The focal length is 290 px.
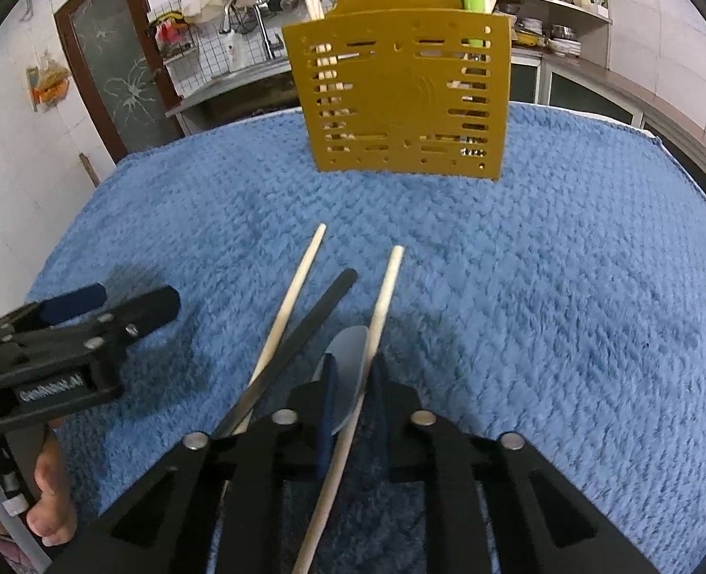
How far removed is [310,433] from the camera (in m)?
0.072

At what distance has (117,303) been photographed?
18.7cm

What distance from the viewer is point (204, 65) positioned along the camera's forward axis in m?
1.051

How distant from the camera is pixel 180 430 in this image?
0.121m

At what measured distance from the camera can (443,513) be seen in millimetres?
43

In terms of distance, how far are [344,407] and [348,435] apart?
1.5 cm

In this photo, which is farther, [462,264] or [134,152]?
[134,152]

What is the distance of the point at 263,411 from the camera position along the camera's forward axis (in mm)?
123

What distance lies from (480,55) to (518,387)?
0.626 feet

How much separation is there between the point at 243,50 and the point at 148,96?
631mm

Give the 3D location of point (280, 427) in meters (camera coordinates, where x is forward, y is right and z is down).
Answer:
(0.070, -0.019, 0.037)

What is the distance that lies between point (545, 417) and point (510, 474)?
0.070 meters

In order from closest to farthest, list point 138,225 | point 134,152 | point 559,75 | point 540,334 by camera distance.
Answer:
1. point 540,334
2. point 138,225
3. point 559,75
4. point 134,152

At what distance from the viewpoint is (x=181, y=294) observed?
0.177 metres

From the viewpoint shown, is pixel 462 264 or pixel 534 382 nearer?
pixel 534 382

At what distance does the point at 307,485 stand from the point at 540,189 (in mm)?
245

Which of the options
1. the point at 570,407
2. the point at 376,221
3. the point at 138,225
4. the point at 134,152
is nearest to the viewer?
the point at 570,407

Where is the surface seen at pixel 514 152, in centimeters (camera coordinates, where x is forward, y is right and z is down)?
(22.2, 15.0, -12.5)

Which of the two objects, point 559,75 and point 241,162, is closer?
point 241,162

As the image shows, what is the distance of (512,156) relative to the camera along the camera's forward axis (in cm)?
21.8

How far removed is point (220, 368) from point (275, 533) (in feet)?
0.369

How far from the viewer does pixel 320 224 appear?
0.193 m

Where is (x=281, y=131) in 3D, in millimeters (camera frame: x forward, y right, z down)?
(315, -87, -190)
